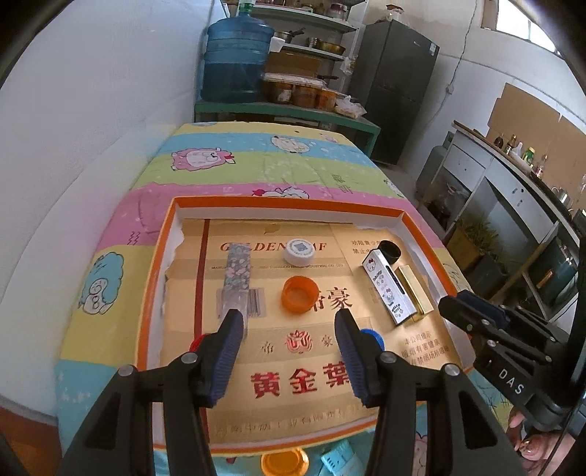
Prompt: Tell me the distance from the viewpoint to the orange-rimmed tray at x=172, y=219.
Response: 8.2 inches

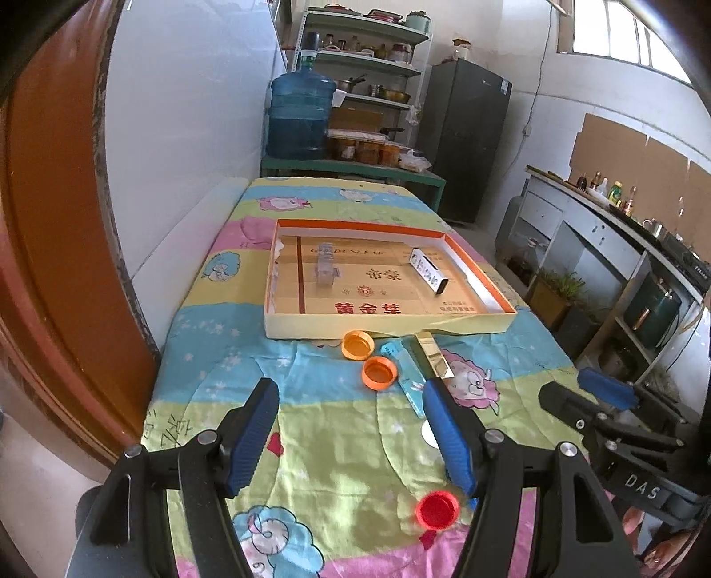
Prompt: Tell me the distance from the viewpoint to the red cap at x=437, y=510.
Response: 5.9 inches

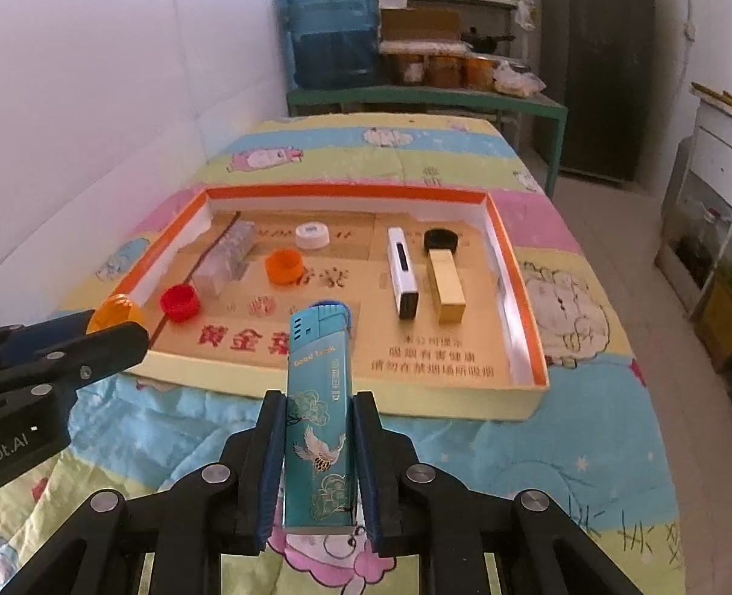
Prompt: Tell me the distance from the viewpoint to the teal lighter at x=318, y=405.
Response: 4.5 inches

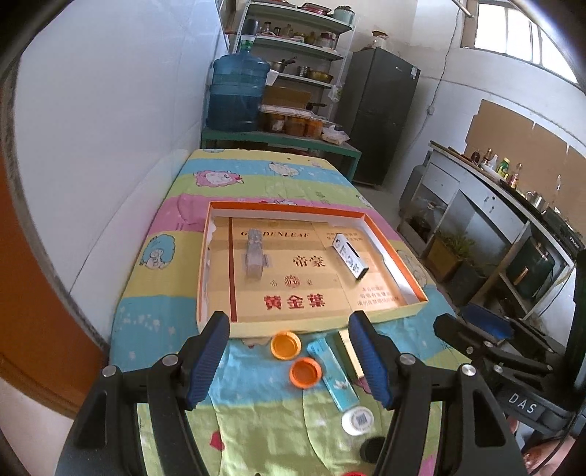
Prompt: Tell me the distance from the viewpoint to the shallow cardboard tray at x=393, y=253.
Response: 13.9 inches

